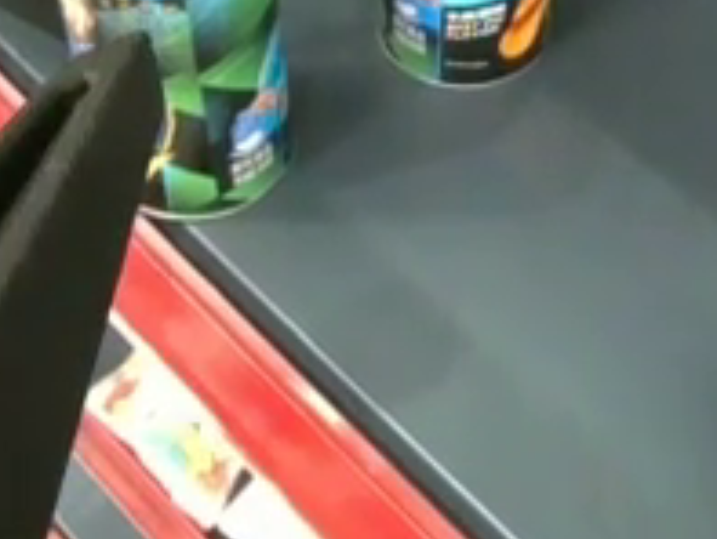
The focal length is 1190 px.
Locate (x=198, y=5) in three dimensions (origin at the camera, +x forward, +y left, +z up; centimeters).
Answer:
(33.2, 4.3, 7.3)

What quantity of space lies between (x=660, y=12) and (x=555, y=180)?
97 millimetres

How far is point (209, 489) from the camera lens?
0.802 metres

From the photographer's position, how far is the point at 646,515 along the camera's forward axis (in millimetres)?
347

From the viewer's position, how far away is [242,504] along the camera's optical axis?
79.5 cm

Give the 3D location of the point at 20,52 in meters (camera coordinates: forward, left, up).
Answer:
(0.455, 0.123, 0.081)

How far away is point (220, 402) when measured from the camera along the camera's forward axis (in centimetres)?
39.5

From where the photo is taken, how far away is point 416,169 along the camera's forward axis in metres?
0.419

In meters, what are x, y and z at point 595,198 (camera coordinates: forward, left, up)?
(0.409, -0.082, 0.024)

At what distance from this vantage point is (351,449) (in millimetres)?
364

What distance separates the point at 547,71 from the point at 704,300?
0.110 meters

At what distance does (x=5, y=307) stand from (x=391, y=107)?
34.7cm

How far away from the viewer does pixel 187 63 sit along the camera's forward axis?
35.0 centimetres

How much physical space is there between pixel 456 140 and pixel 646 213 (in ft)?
0.236

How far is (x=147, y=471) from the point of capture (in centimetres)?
81.4

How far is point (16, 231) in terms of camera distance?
0.100 meters
